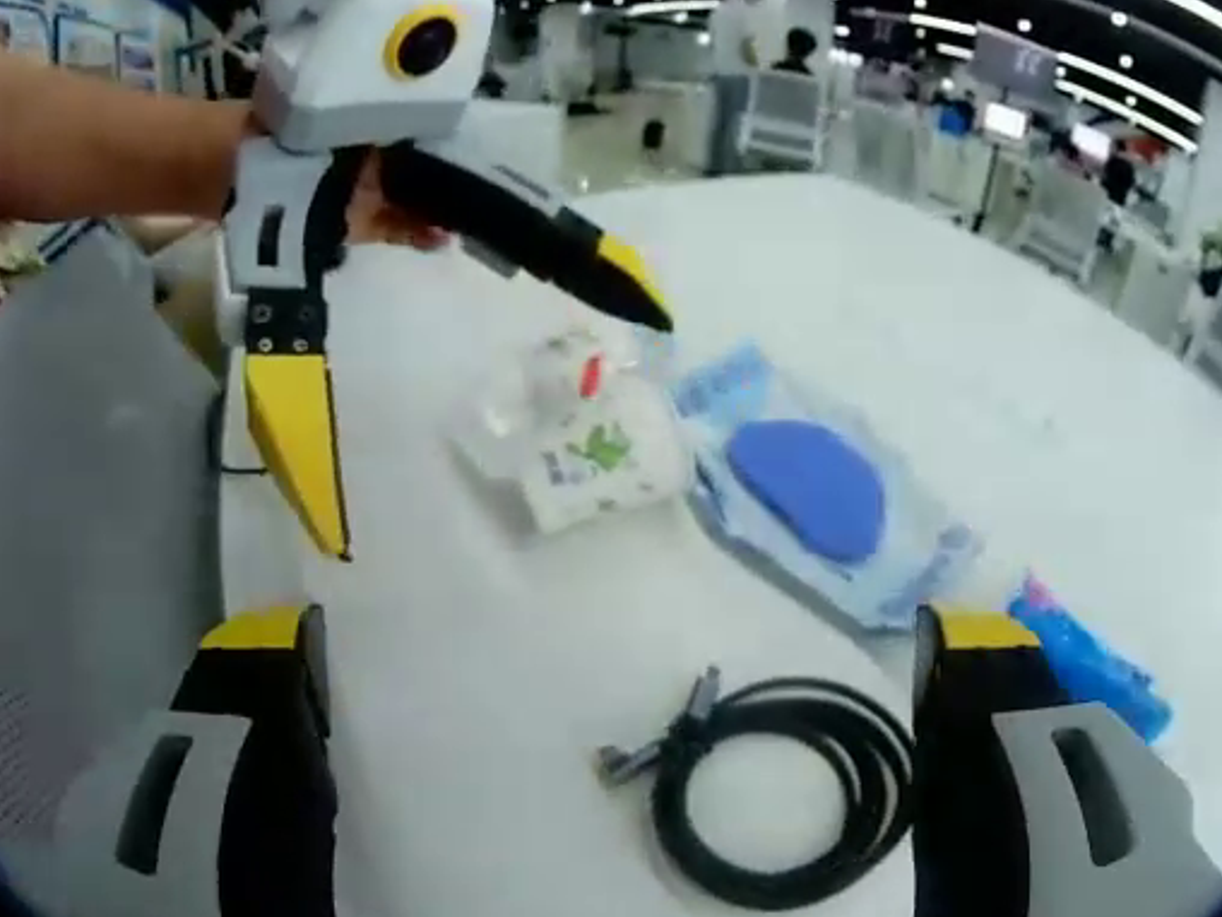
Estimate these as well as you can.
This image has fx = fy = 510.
narrower than 0.03 metres, the paper cup located at (614, 458)? No.
Compute the depth of the paper cup located at (614, 458) in camera coordinates. Reply in plain English. The depth is 0.24 metres.
How much length does the paper cup located at (614, 458) have? Reply in plain English. My estimate is 0.08 metres.
